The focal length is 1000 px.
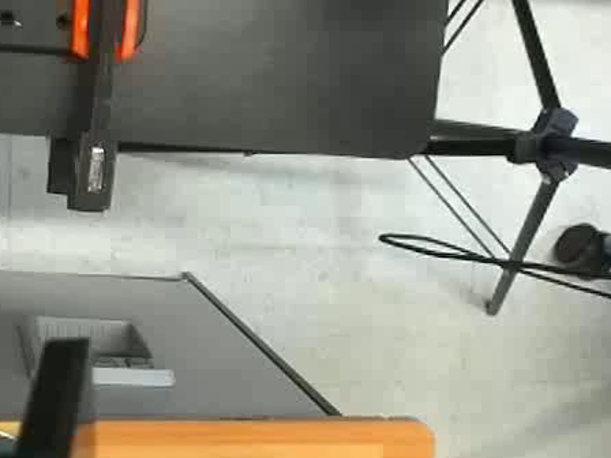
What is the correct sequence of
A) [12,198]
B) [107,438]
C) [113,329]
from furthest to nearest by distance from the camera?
[12,198], [113,329], [107,438]

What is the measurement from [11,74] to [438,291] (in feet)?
2.87

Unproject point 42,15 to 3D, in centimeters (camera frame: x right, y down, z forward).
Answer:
(-11.9, -9.6, 44.8)

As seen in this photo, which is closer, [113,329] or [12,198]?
[113,329]

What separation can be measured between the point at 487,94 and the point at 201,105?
0.80 m

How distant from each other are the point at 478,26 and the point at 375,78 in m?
0.74

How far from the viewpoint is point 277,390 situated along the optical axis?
742mm

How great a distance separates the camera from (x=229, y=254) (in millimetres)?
1175

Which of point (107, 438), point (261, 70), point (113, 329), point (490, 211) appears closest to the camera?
point (261, 70)

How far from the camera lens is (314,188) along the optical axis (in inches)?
46.99

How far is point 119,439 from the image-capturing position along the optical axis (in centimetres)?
62.2

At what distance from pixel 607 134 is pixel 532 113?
12.1 centimetres

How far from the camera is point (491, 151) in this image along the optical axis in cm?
88.2

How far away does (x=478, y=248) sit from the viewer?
1.27 m

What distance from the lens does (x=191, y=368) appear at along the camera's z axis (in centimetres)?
77.2

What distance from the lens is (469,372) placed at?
4.232 feet

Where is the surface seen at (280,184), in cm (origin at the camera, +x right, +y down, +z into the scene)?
(-3.1, -5.2, 118.0)

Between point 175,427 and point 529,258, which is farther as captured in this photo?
point 529,258

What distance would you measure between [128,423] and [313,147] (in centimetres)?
23.8

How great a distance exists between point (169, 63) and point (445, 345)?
2.835 ft

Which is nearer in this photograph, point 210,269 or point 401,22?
point 401,22

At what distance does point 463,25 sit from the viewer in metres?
1.20

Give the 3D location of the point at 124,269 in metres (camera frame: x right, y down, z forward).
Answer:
(-0.210, 0.046, 1.140)
